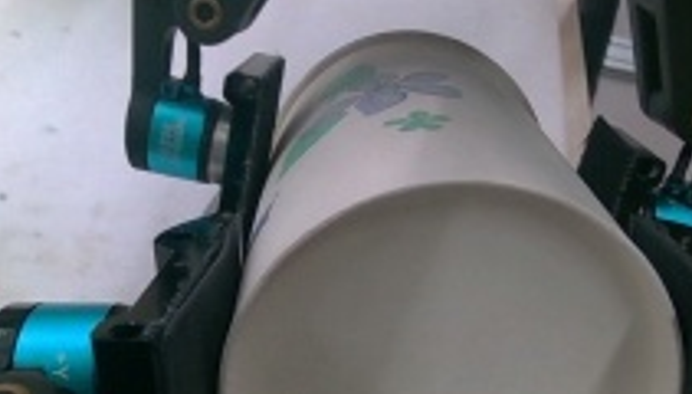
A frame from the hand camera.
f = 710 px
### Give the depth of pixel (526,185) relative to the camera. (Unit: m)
roughly 0.074 m

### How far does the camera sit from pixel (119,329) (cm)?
roughly 7.6 cm

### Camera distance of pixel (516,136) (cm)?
roughly 9.2 cm

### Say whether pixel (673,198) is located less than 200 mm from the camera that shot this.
yes

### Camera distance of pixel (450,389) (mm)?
roughly 80 mm

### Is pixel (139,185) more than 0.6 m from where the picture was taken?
no

